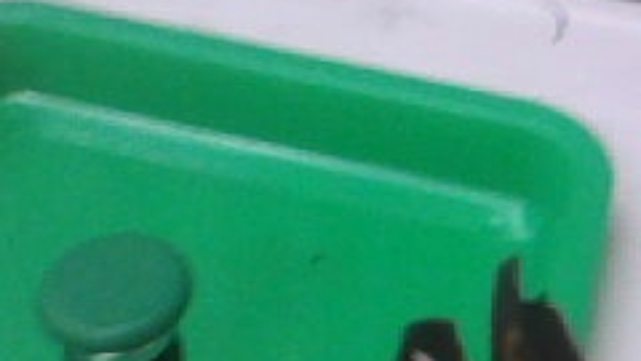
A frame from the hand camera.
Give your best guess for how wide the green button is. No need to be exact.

0.04 meters, roughly.

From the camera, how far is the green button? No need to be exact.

Maybe 0.33 meters.

